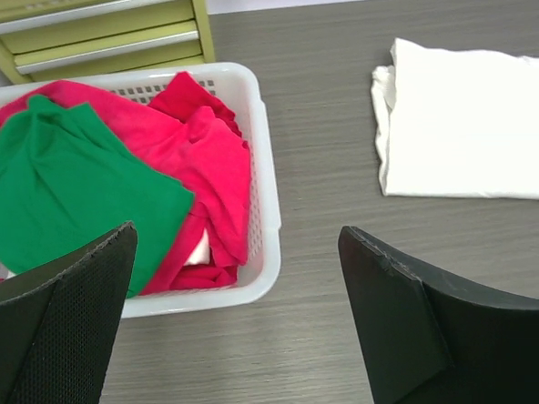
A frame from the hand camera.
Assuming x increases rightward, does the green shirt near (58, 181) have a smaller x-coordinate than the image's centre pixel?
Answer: yes
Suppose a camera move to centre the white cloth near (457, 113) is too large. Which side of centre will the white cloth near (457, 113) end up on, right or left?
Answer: left
